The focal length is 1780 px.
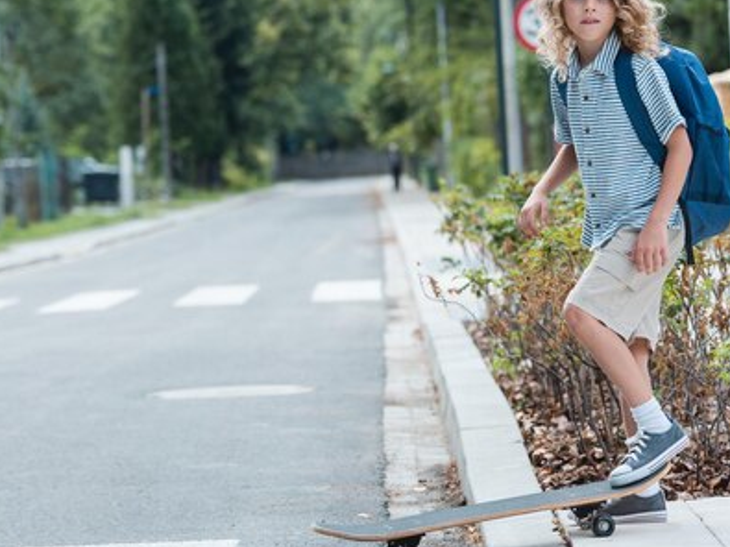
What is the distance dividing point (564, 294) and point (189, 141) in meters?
70.8

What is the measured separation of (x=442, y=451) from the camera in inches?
326

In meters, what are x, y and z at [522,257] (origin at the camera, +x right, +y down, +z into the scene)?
(0.67, -0.07, 7.54)

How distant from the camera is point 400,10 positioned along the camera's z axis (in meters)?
69.0

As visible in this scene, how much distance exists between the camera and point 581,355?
6912 mm

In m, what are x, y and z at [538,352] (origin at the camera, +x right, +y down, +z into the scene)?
(0.75, 0.34, 7.70)

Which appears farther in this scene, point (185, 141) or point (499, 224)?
point (185, 141)

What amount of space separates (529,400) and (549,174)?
2814mm

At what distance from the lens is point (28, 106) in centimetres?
4793

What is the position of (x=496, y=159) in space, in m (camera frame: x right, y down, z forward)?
(2.55, -2.21, 34.55)

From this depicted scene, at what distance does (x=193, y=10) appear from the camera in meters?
78.7

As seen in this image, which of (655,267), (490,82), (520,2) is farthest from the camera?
(490,82)

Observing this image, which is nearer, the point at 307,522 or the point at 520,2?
the point at 307,522

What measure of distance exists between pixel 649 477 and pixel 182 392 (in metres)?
5.69

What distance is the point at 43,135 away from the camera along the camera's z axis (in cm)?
4890

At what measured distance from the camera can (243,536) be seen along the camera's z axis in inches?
249

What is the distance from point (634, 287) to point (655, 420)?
1.41ft

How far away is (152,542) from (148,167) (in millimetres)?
67708

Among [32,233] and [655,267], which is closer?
[655,267]

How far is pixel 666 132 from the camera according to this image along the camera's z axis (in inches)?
212

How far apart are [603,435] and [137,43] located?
235 ft

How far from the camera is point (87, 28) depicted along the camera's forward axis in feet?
238

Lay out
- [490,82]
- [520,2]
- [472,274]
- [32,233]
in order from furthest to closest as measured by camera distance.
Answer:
[32,233], [490,82], [520,2], [472,274]
